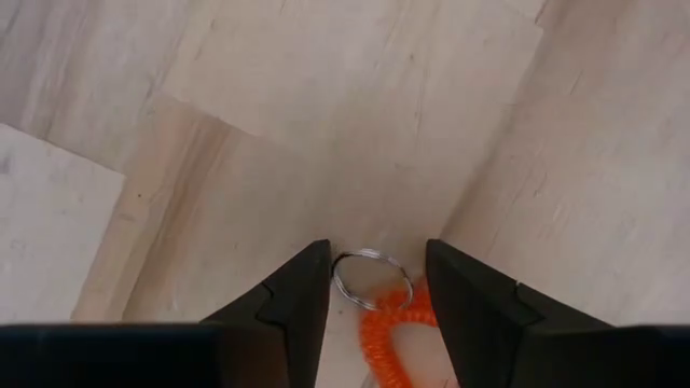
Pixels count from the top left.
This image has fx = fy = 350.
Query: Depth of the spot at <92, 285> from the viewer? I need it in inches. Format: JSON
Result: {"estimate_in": 3.9}
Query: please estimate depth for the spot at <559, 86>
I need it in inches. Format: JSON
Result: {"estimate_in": 4.0}
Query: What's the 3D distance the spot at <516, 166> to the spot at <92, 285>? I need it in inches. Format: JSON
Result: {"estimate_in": 5.0}
